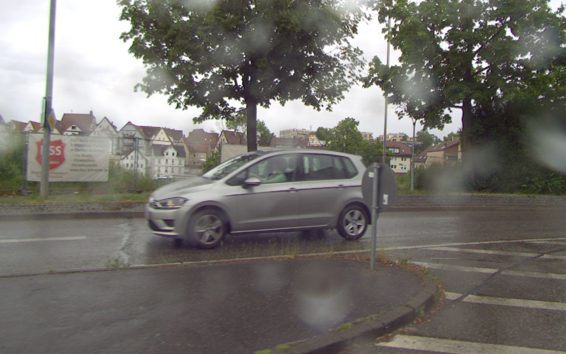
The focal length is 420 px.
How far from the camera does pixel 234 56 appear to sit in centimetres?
1026

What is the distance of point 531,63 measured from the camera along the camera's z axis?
48.0 ft

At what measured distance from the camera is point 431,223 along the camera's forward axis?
958cm

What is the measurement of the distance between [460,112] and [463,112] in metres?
0.12

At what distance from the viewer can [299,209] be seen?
7.16m

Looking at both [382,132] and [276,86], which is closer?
[276,86]

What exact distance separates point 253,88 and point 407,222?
503cm

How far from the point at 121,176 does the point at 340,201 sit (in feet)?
39.2

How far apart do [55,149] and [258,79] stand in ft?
23.4

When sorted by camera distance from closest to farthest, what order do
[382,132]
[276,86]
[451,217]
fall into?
1. [451,217]
2. [276,86]
3. [382,132]

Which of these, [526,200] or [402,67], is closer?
[526,200]

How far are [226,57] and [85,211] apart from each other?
14.8 feet

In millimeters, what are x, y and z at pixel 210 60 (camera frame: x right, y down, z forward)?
(-2072, -3207, 11854)

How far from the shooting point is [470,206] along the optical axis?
13145 mm

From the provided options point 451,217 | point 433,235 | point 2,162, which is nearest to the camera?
point 433,235

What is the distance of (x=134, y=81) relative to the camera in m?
12.3

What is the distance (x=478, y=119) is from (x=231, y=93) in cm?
1062

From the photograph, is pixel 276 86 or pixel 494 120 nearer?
pixel 276 86

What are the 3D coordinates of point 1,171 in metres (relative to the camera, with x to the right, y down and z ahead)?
(-9.16, -0.15, 13.51)

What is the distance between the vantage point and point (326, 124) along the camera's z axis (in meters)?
79.0

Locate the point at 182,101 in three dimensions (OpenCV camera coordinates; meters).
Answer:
(-3.08, -2.21, 12.71)

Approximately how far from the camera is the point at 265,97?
41.1 ft

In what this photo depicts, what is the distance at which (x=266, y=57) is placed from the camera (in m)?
10.4
